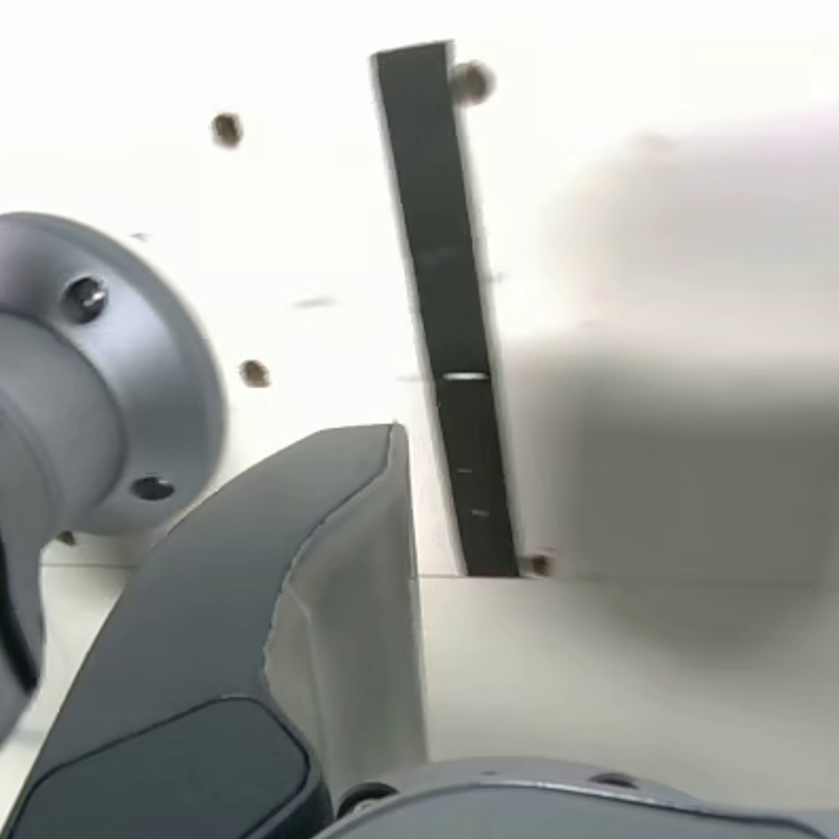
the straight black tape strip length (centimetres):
14.7
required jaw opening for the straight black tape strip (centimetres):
1.9
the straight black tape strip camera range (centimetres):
21.9
